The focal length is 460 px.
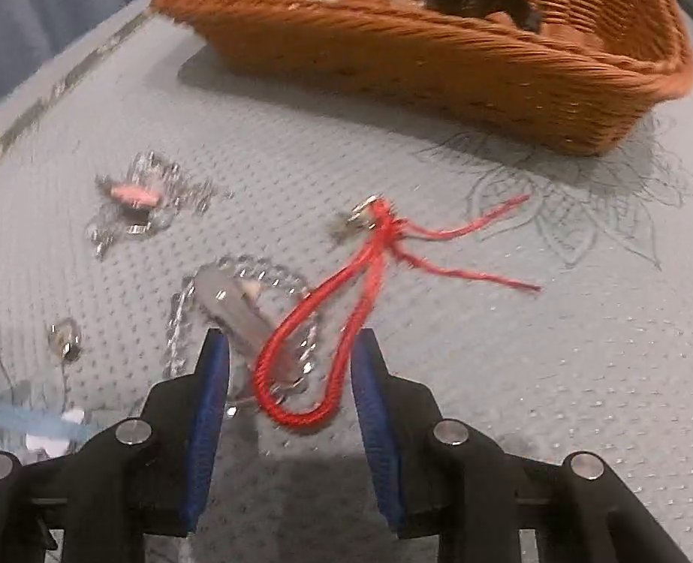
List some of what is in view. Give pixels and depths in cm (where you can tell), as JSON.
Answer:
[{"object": "brown wicker basket", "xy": [444, 76], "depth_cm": 18.6}, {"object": "red cord", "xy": [332, 338]}, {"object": "clear bead bracelet", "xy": [177, 329]}]

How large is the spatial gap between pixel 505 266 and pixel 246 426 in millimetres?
105

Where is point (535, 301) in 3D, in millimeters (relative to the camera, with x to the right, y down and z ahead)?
(67, 8, 153)

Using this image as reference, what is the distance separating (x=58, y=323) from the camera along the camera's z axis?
16.4 centimetres

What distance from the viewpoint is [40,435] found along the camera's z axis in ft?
0.443

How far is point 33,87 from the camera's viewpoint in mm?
347

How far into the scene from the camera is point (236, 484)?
0.413 feet

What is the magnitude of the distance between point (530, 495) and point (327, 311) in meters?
0.100

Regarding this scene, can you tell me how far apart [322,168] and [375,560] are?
159 millimetres

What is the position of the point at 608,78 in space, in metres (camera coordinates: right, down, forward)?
(0.094, -0.067, 0.131)

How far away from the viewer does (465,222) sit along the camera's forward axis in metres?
0.177

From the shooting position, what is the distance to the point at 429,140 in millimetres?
208

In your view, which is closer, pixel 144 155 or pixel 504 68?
pixel 504 68

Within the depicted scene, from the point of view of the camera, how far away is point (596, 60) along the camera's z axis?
0.134 metres

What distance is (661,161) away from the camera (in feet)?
0.625

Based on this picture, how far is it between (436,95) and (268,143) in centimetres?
8.6

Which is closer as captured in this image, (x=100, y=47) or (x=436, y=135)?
(x=436, y=135)
